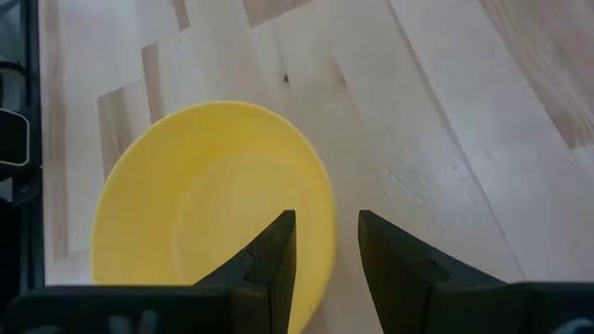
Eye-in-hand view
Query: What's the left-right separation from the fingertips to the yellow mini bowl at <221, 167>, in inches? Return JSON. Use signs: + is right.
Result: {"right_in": -2.2}
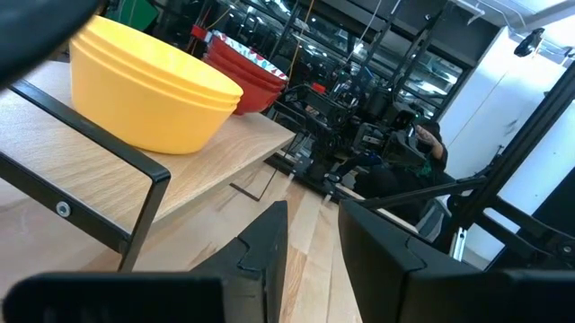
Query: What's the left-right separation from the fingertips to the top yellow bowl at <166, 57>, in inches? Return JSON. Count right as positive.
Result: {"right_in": -4.5}
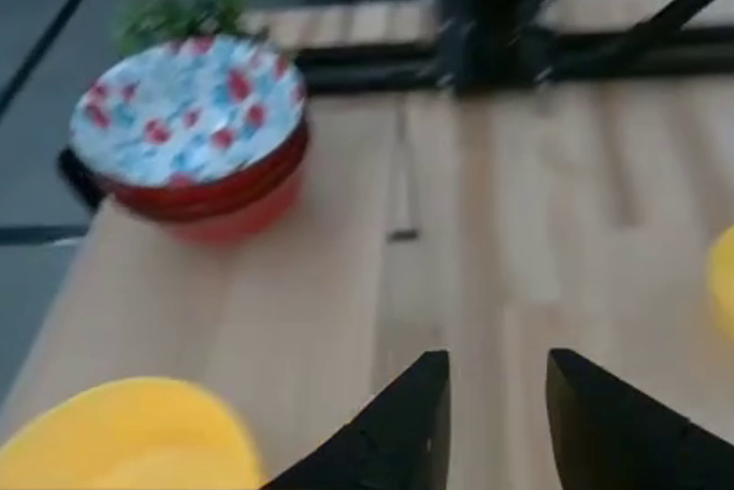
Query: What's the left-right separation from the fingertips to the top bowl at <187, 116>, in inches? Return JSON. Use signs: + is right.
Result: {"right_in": -6.7}
